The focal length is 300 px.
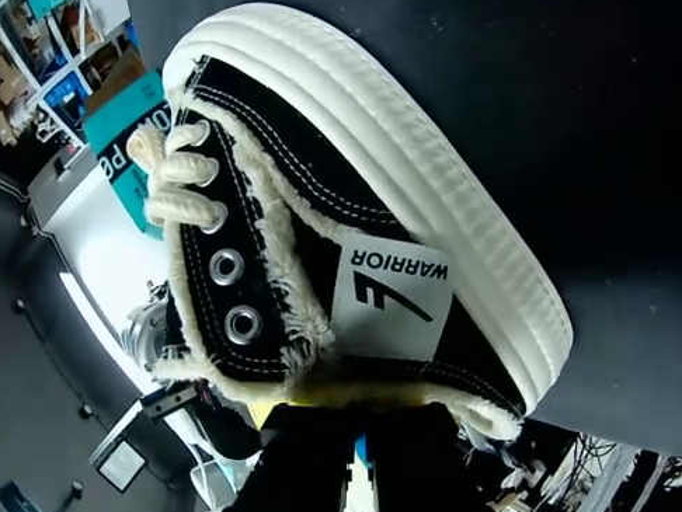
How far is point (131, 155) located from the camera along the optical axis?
0.377 ft

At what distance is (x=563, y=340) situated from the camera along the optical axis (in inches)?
3.53

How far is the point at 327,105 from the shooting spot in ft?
0.274

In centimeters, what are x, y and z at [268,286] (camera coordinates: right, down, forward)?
(-2.1, 0.9, 8.5)

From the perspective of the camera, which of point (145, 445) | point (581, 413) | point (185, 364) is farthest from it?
point (145, 445)

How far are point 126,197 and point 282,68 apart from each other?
34.2cm

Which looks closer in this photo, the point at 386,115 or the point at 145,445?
the point at 386,115

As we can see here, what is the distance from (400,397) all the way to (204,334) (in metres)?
0.063

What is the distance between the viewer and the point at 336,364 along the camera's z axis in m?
0.084

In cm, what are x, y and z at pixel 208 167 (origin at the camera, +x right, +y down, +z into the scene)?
(-4.6, -3.1, 9.2)

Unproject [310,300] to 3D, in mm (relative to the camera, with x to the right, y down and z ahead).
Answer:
(-9, 13, 84)

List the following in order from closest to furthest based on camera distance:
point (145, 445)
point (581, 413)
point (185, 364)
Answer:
1. point (185, 364)
2. point (581, 413)
3. point (145, 445)

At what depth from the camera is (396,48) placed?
0.077 metres

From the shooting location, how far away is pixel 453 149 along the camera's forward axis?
9.0cm

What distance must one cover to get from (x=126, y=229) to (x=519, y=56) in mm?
3031

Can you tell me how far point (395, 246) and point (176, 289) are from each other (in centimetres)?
6.8

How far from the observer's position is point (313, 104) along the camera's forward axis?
0.084m

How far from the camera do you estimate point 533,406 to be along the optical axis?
3.65 inches

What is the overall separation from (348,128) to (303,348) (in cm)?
6.6

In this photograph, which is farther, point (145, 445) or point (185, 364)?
point (145, 445)

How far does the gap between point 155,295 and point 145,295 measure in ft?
3.831

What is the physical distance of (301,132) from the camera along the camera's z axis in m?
0.087

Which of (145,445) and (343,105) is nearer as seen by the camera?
(343,105)
